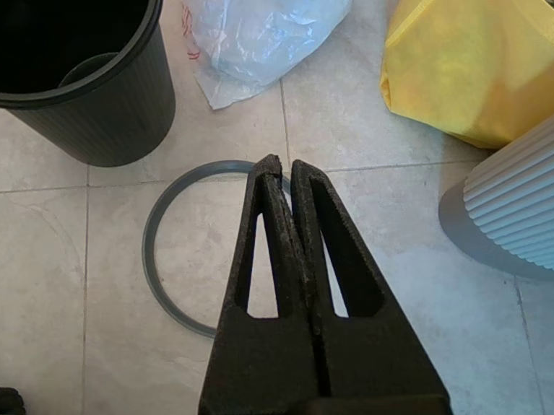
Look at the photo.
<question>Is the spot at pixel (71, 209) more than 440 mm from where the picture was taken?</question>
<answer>yes</answer>
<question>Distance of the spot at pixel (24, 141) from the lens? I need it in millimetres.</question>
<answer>677 mm</answer>
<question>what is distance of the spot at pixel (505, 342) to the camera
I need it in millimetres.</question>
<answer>652 mm</answer>
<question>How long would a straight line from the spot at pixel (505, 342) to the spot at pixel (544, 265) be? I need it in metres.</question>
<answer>0.136 m</answer>
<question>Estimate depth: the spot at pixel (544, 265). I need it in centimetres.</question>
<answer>57.9 cm</answer>
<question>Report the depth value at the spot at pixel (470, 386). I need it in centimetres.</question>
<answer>63.7 cm</answer>
